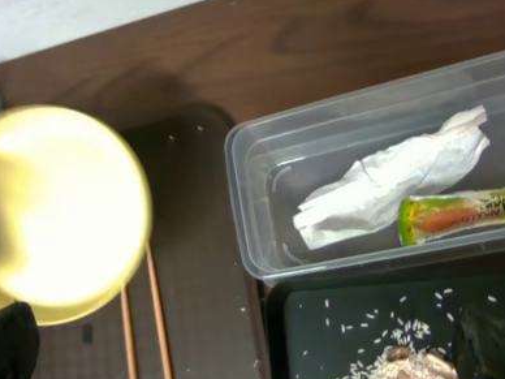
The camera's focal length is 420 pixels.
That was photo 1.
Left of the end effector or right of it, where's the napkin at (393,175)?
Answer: Right.
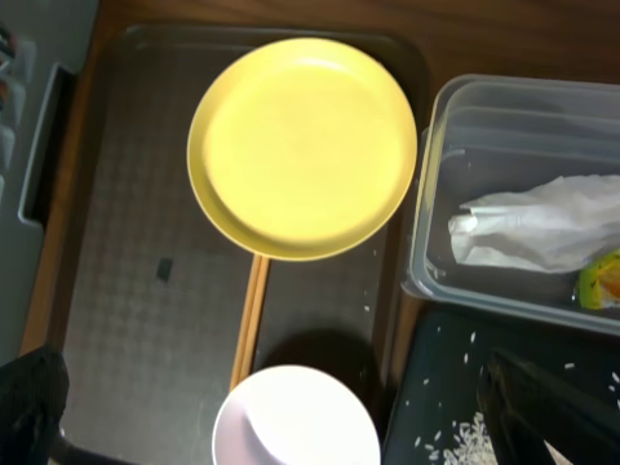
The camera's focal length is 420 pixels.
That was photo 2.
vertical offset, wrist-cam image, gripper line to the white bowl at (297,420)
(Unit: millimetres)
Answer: 208 mm down.
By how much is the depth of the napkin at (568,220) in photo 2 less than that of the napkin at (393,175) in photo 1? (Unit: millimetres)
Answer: 99 mm.
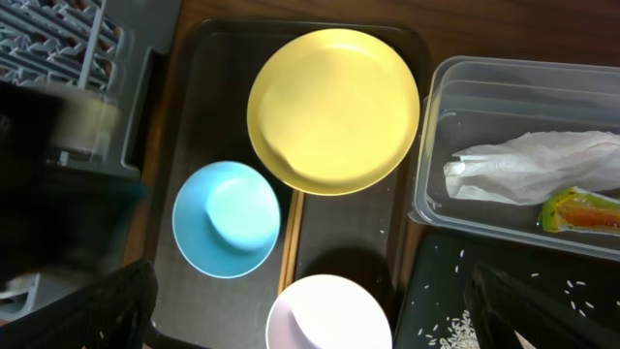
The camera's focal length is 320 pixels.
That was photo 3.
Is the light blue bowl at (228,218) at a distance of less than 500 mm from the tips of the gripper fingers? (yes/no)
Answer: Yes.
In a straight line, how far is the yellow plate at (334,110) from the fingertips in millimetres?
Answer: 286 mm.
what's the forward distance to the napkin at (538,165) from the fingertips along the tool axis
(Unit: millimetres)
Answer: 200 mm.
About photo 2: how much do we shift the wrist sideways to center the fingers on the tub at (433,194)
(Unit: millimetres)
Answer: 105 mm right.
